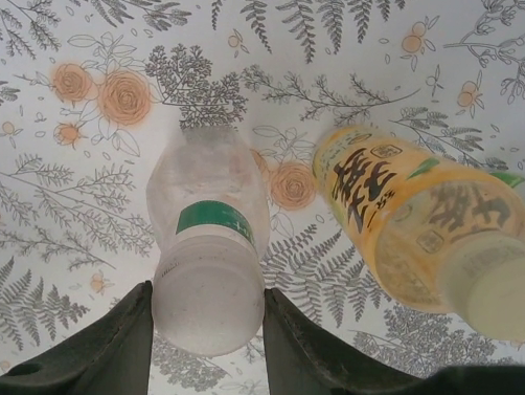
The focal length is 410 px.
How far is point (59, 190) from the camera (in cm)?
34.3
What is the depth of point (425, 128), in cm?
30.9
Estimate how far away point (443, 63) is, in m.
0.292
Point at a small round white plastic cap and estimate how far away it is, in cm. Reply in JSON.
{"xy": [208, 281], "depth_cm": 13.3}
